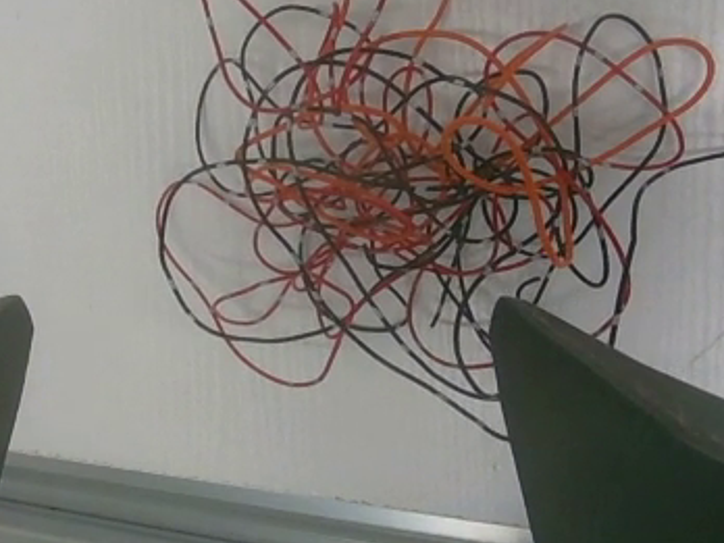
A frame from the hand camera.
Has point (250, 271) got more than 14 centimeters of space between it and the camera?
Yes
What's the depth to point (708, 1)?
About 26.0 centimeters from the camera.
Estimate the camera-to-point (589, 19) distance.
26.8 centimeters from the camera.
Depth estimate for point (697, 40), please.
26.2 centimeters from the camera.
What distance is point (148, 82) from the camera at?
Depth: 31.2 centimeters.
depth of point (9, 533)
Around 38.2 centimeters.
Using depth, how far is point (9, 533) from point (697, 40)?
Around 35.6 centimeters, point to point.
